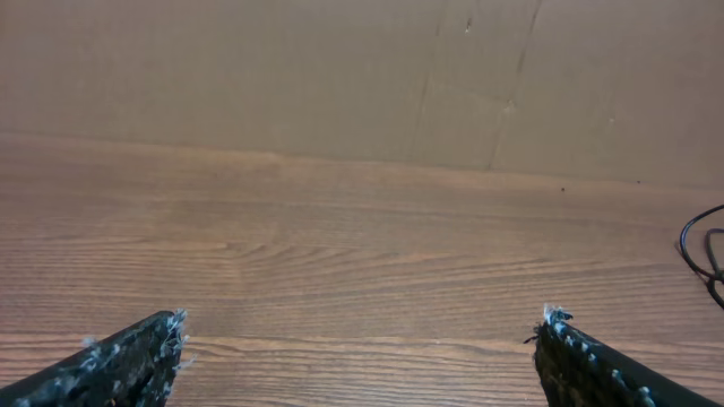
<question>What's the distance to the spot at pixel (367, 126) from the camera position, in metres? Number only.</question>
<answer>0.606</answer>
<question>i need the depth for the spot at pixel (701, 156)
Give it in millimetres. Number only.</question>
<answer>684</answer>
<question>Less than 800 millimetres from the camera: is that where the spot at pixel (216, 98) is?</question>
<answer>Yes</answer>
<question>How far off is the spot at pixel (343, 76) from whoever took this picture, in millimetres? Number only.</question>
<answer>566</answer>
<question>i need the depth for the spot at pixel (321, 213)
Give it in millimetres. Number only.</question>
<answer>465</answer>
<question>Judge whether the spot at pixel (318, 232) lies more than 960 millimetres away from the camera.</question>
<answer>No</answer>
